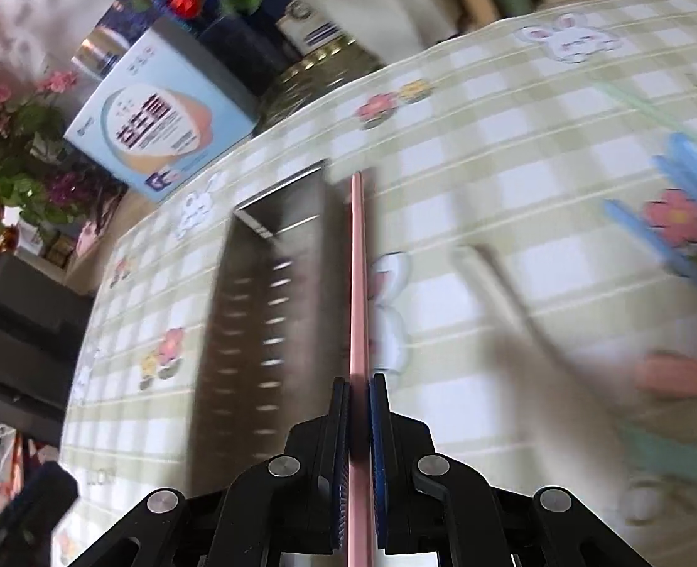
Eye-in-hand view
### Which is farther from the spot the photo was taken from, point (234, 157) or point (547, 397)?
point (234, 157)

### how far away is point (402, 546) from the camera in this shot
Use centimeters. Digits only.
6.2

### point (524, 12) or point (555, 317) nearer to camera
point (555, 317)

### What's the as-the-crow-flies distance from point (100, 243) to point (547, 397)? Use centimeters. Digits only.
100.1

### From the camera's point of view, which is nearer: point (100, 243) or point (306, 367)?
point (306, 367)

### Distance of point (234, 157) relative to point (524, 12)? Use centimeters. Digits only.
40.1

### Not the pixel distance, the real one: how far is point (402, 546) from point (306, 367)? Use centimeters. Digits only.
13.1

